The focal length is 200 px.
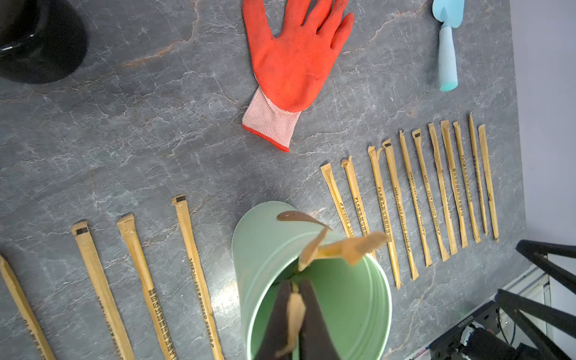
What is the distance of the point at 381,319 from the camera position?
0.15 metres

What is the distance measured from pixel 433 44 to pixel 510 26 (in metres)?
0.23

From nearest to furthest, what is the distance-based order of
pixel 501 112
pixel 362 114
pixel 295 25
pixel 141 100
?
1. pixel 141 100
2. pixel 295 25
3. pixel 362 114
4. pixel 501 112

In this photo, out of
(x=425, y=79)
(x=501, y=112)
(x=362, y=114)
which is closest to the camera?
(x=362, y=114)

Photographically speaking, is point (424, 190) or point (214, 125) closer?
point (214, 125)

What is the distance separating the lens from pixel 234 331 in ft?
0.87

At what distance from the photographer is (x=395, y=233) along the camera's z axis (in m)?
0.35

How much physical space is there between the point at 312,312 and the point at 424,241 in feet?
1.24

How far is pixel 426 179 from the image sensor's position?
1.176 feet

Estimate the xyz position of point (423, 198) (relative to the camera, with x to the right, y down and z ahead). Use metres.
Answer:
(0.239, 0.036, 0.364)

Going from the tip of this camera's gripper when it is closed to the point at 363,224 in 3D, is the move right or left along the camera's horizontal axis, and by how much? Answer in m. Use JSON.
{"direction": "right", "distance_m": 0.113}

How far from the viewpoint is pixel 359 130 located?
313 mm

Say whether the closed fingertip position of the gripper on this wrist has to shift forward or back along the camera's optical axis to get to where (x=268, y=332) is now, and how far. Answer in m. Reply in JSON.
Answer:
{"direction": "back", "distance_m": 0.031}

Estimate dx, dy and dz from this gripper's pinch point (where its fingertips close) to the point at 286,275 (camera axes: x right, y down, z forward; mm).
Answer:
(-5, 67, 163)

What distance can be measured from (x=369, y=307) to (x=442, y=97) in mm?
377

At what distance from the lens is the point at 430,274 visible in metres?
0.38

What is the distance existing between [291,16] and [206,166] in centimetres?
20.8

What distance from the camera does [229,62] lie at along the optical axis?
0.25m

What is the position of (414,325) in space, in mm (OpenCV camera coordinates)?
(226, 253, 369)

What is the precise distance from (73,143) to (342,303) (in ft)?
1.00

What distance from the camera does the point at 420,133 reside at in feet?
1.14

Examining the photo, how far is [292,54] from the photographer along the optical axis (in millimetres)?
262

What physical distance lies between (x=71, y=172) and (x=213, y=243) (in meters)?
0.16

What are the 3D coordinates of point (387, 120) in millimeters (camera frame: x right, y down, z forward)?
(158, -87, 330)

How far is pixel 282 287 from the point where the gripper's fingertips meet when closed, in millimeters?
12

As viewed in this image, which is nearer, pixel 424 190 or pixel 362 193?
pixel 362 193

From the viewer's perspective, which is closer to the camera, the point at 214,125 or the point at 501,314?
the point at 214,125
